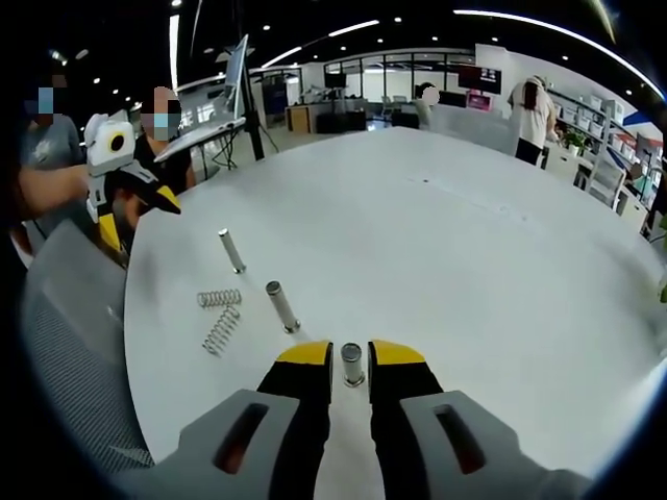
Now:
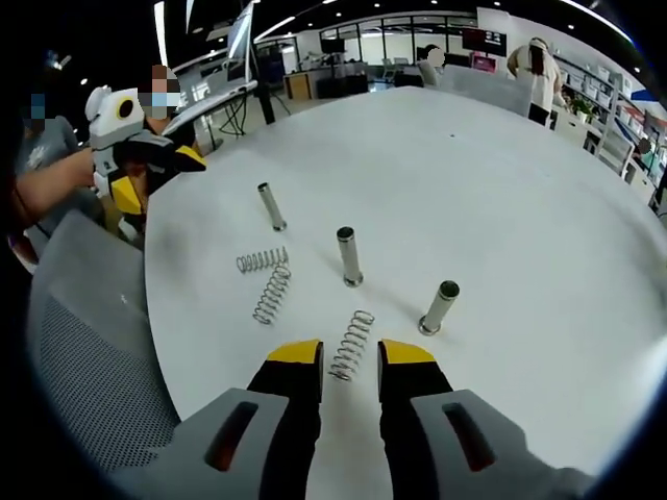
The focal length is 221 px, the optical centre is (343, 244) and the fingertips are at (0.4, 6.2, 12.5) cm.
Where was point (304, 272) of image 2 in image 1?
[253, 313]
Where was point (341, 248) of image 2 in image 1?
[271, 300]
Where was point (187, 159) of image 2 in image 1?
[165, 201]
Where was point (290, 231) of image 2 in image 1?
[248, 274]
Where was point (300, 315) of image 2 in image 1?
[244, 350]
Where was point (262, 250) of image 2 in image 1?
[219, 289]
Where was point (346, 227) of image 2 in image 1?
[274, 281]
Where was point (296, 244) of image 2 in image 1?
[252, 286]
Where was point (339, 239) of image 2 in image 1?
[268, 291]
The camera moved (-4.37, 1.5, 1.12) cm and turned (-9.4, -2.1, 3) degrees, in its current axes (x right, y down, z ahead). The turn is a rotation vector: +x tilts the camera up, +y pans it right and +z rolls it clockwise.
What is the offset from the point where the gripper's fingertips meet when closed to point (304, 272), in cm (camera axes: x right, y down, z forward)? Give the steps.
Same point in image 1: (253, 313)
Lens distortion: too large to triangulate
Depth by eye ≈ 19.5 cm
Right of the camera = (x − centre x) × depth ÷ focal length = (304 − 343) × 19.5 ÷ 221 = -3.4 cm
Down from the camera = (y − centre y) × depth ÷ focal length = (272 − 244) × 19.5 ÷ 221 = 2.5 cm
From the fingertips = (right, down, depth) − fingertips = (-3.4, 2.5, 19.5) − (0.4, 6.2, 12.5) = (-3.8, -3.7, 7.0) cm
Between the fingers? no
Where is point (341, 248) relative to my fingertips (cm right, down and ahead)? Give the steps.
Same point in image 1: (271, 300)
Lens distortion: too large to triangulate
Depth by eye ≈ 14.8 cm
Right of the camera = (x − centre x) × depth ÷ focal length = (341 − 343) × 14.8 ÷ 221 = -0.1 cm
Down from the camera = (y − centre y) × depth ÷ focal length = (248 − 244) × 14.8 ÷ 221 = 0.3 cm
From the fingertips = (right, down, depth) − fingertips = (-0.1, 0.3, 14.8) − (0.4, 6.2, 12.5) = (-0.5, -5.9, 2.3) cm
Between the fingers? no
